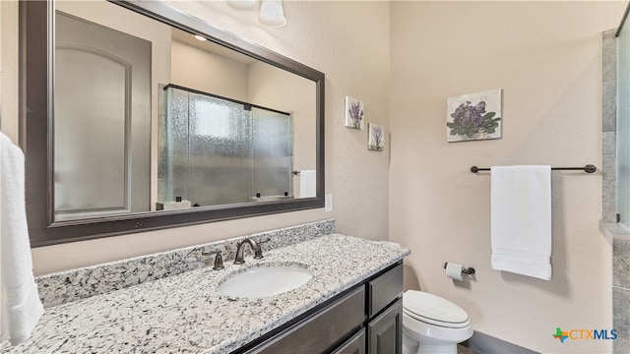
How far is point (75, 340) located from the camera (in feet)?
1.95

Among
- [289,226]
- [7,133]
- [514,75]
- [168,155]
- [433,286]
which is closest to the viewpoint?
[7,133]

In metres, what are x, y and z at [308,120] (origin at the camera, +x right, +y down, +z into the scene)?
(-0.04, -0.34, 1.59)

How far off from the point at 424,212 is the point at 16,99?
7.37 feet

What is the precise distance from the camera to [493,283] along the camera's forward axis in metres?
1.81

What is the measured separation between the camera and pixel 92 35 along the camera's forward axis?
2.81 ft

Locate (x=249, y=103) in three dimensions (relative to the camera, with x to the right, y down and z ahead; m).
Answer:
(-0.32, -0.36, 1.31)

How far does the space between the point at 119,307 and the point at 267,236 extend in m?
0.65

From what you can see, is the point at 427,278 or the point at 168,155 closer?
the point at 168,155

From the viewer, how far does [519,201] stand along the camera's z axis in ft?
5.42

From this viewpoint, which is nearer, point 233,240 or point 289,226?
point 233,240

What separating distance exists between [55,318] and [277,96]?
3.94 ft

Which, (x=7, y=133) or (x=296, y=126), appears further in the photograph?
(x=296, y=126)

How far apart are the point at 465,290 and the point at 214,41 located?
2222 mm

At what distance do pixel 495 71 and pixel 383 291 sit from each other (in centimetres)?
167

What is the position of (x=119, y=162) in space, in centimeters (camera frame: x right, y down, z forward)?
(-66, -5, 90)

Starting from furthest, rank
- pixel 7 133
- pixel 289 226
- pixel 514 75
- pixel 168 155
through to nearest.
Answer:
pixel 514 75 > pixel 289 226 > pixel 168 155 > pixel 7 133

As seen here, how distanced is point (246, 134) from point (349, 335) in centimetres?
98

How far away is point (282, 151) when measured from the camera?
58.2 inches

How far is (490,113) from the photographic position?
1.80 metres

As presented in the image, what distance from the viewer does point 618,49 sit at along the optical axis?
4.68 ft

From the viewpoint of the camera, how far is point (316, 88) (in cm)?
163

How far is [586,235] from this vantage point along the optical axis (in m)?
1.52
